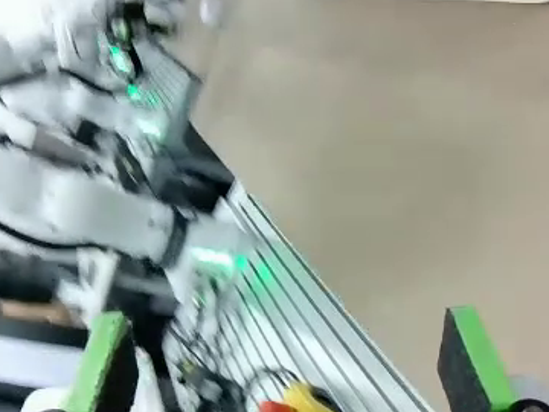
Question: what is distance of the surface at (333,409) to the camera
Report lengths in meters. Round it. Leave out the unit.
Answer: 0.70

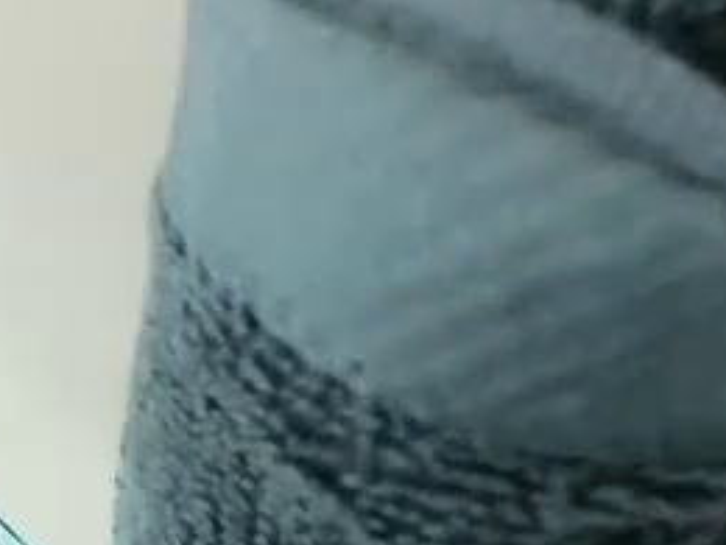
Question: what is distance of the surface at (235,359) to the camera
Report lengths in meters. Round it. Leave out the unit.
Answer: 0.07

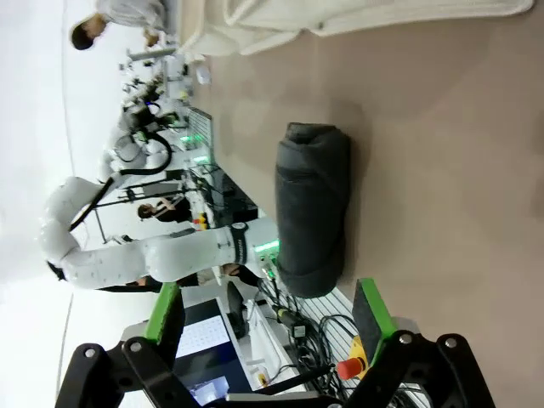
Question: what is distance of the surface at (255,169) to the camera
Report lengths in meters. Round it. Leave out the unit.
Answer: 0.63

